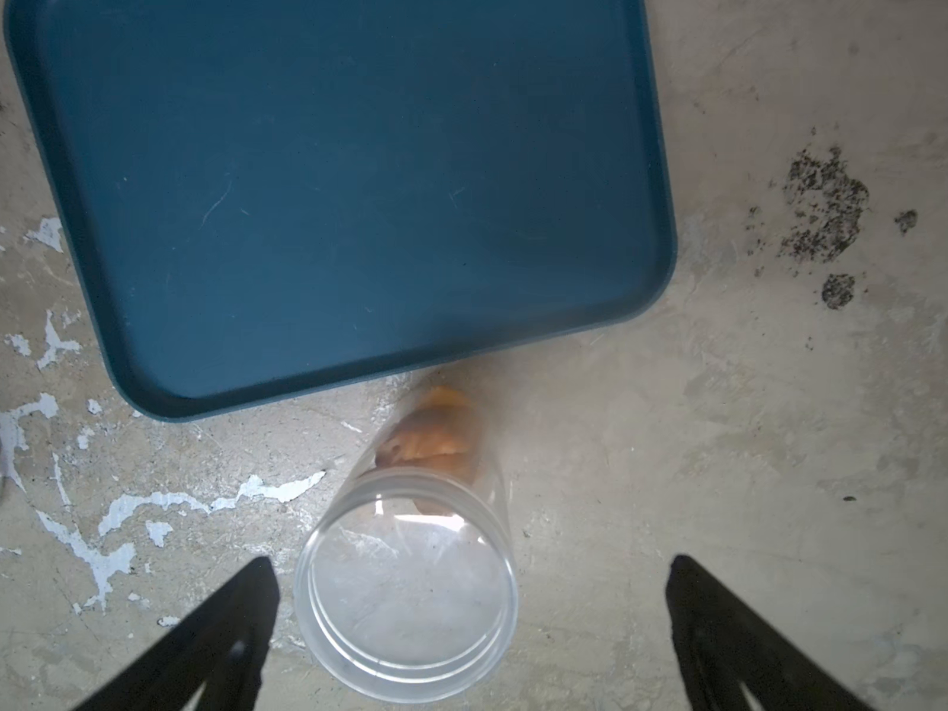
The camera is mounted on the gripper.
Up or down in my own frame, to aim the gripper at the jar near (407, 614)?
Down.

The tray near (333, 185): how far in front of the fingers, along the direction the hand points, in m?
0.163 metres.

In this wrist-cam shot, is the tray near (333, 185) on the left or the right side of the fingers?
Left.

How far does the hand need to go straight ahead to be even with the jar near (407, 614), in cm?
1.0 centimetres.

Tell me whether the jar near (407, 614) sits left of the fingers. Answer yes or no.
Yes.

